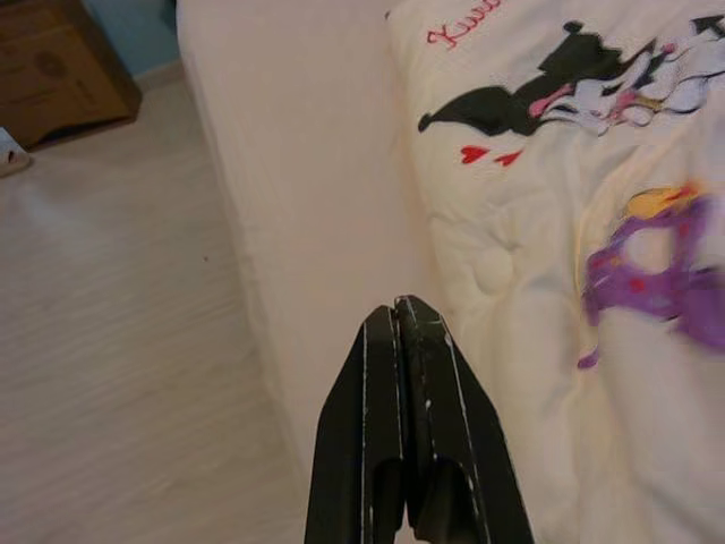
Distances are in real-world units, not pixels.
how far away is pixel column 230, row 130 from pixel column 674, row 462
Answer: about 59.1 centimeters
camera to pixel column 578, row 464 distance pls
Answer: about 25.6 centimeters
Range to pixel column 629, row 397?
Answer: about 25.5 centimeters
